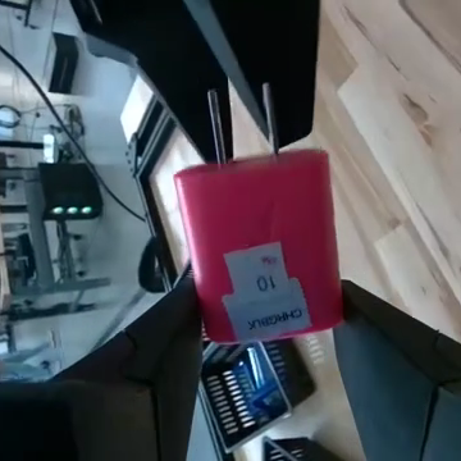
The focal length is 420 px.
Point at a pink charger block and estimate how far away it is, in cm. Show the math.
Pixel: (255, 200)
Edges: (250, 159), (279, 338)
Apparent size = sqrt((279 - 250)^2 + (338 - 159)^2) = 181 px
Physical size ≈ 3.7 cm
Distance = focal length * physical size / apparent size = 420 * 3.7 / 181 = 8.6 cm
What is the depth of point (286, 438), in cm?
48.8
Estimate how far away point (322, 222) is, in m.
0.082
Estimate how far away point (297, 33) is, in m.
0.097
